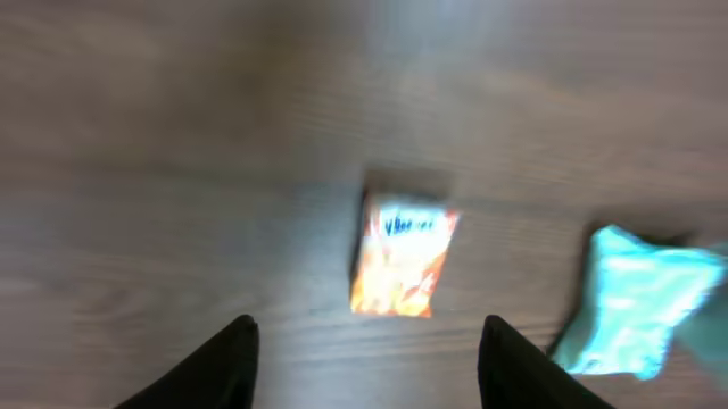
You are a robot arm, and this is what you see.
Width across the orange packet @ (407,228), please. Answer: approx. 5.1 cm
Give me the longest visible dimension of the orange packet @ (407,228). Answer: approx. 7.4 cm
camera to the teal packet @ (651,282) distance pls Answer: approx. 25.4 cm
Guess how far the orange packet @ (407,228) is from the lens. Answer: approx. 21.8 cm
